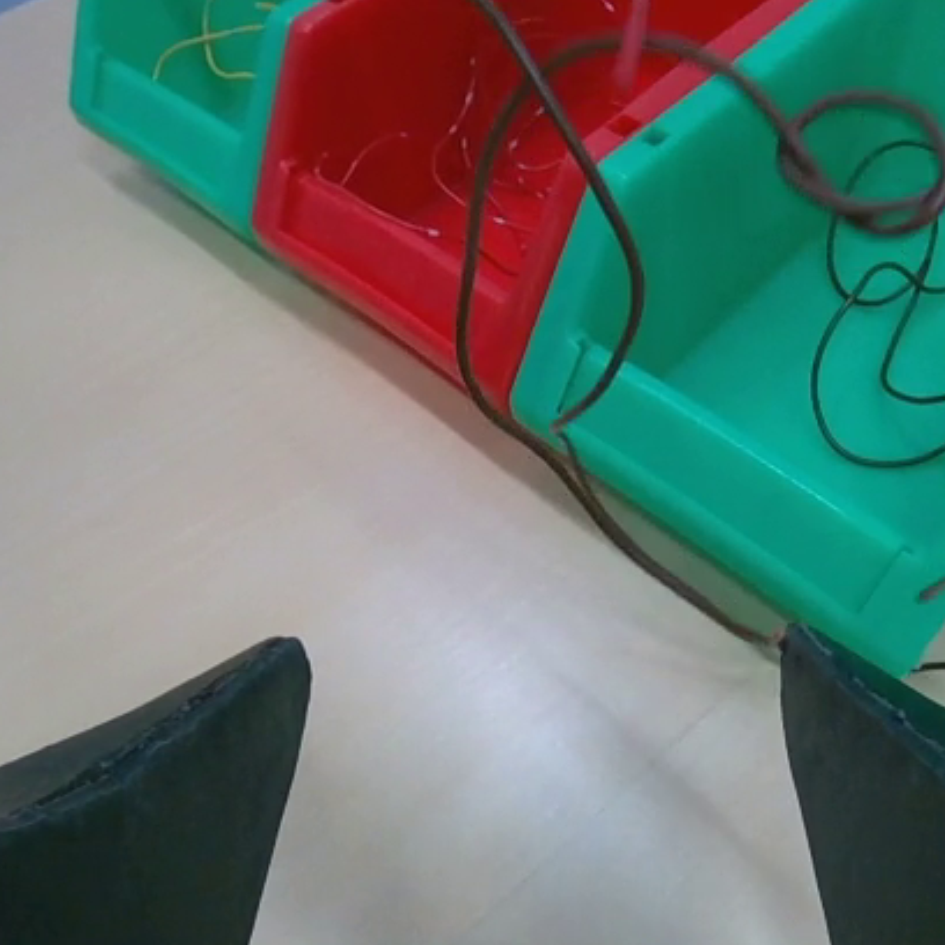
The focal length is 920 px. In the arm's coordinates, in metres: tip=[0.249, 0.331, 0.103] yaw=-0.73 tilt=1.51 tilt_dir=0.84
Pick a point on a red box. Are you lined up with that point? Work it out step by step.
Red box: at (394, 79)
Going straight down, the gripper lands at: (587, 821)
Offset right in the picture ≈ -0.050 m
Offset up in the picture ≈ 0.218 m
Picture right, in the arm's axes = (cos(yaw), sin(yaw)) = (cos(-0.73), sin(-0.73)) = (0.745, -0.667)
Picture up, in the arm's axes = (-sin(yaw), cos(yaw)) = (0.667, 0.745)
Move = offset right × picture right + offset up × picture up = -0.050 × (0.745, -0.667) + 0.218 × (0.667, 0.745) = (0.108, 0.196) m
Goal = tip + move = (0.249, 0.331) + (0.108, 0.196) = (0.357, 0.527) m
Length of the move = √(0.108² + 0.196²) = 0.224 m
Lined up (within 0.02 m)? 0.224 ≥ 0.02, so no
